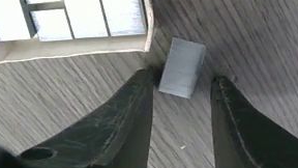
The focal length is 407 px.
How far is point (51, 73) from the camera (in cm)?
15.4
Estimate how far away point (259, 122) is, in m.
0.096
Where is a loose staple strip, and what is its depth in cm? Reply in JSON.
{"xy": [183, 67], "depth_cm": 14.8}
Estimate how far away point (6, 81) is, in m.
0.158
